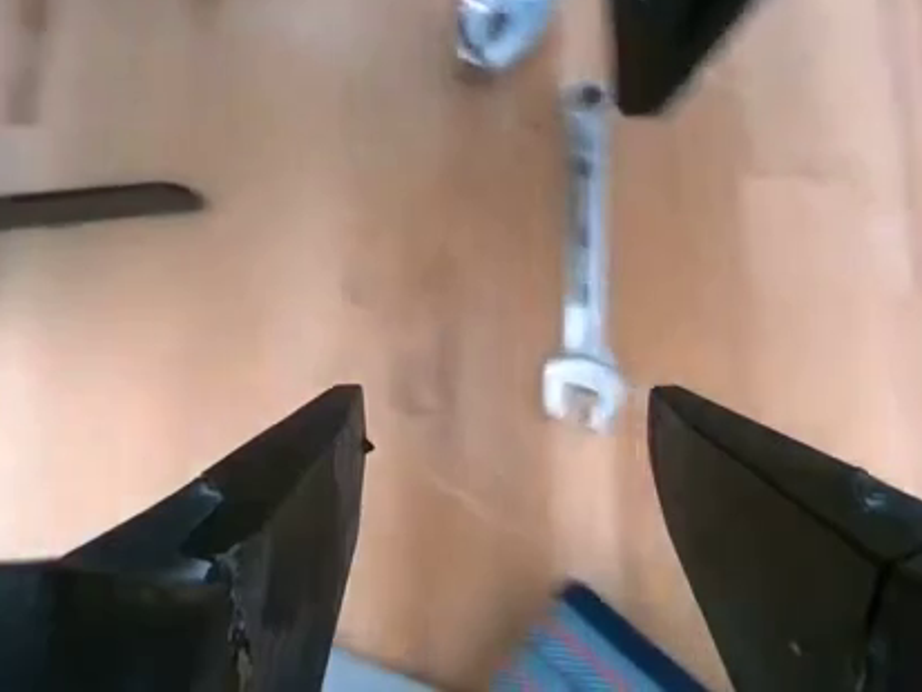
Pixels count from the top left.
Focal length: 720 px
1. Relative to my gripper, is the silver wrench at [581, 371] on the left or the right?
Right.
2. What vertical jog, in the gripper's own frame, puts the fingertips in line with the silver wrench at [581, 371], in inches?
Down by 1.0 in.
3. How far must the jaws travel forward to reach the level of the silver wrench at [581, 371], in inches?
~2.8 in.
